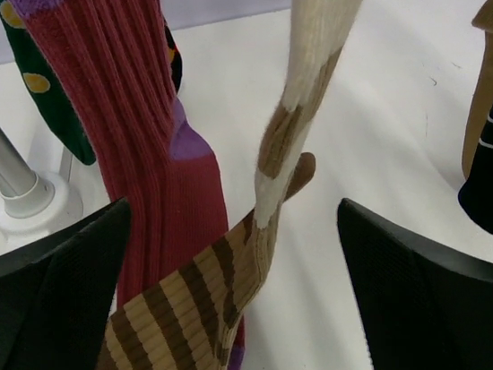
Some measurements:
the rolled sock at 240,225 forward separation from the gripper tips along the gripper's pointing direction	not in this picture
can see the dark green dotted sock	YES
